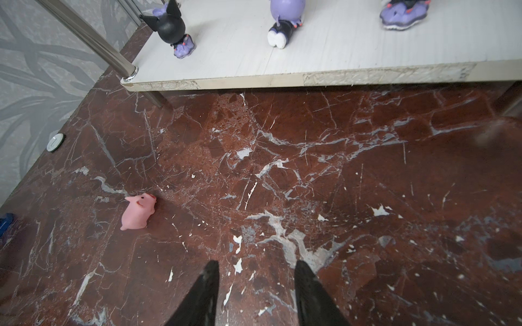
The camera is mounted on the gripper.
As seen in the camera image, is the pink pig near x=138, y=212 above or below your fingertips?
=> above
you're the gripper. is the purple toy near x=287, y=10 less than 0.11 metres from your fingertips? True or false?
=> false
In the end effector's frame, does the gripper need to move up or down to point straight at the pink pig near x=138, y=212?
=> down
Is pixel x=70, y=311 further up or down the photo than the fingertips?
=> down
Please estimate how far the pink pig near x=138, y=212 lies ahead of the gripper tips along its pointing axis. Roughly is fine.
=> around 12 centimetres
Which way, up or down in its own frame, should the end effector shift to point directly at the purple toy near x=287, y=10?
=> up
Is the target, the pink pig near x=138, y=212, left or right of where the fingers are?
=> left
